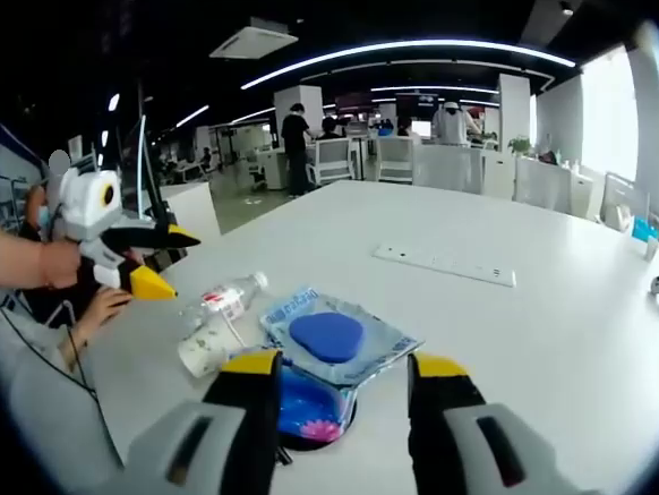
Q1. How far does the camera sit from the pouch at [328, 339]?
[a] 0.124 metres [b] 0.257 metres [c] 0.535 metres [d] 1.113 metres
A1. b

Q2. How far does the camera sit from the surface at [536, 284]?
[a] 3.214 metres [b] 1.492 metres [c] 0.692 metres [d] 0.321 metres
A2. d

Q3. How far does the camera sit from the bag at [314, 411]?
[a] 0.190 metres [b] 0.280 metres
A3. a

Q4. How far does the camera sit from the surface at [249, 280]?
[a] 0.374 metres [b] 0.240 metres
A4. a

Q5. How far does the camera sit from the surface at [219, 156]?
[a] 11.127 metres [b] 5.332 metres
A5. b

Q6. How far does the camera sit from the surface at [271, 233]?
[a] 0.449 metres [b] 0.919 metres [c] 0.642 metres
A6. c

